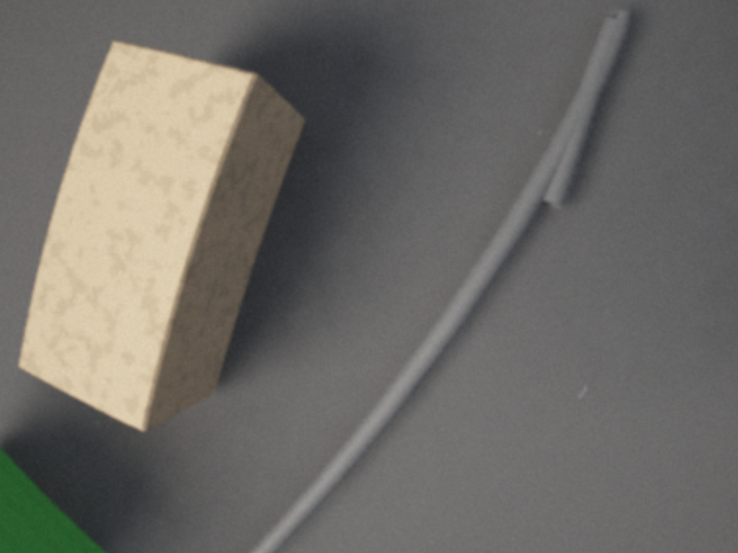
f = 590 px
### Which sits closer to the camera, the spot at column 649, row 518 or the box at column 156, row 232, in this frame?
The box at column 156, row 232 is the nearer one.

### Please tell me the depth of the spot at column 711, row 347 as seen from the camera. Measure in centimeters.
The depth is 14.9 centimeters.

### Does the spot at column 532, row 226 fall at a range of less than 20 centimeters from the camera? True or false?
true

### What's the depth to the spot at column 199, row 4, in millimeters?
Somewhere near 169 millimeters.

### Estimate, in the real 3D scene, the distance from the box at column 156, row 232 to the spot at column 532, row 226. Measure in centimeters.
approx 9.6 centimeters

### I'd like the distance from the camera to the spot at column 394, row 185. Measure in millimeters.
It's about 161 millimeters away.

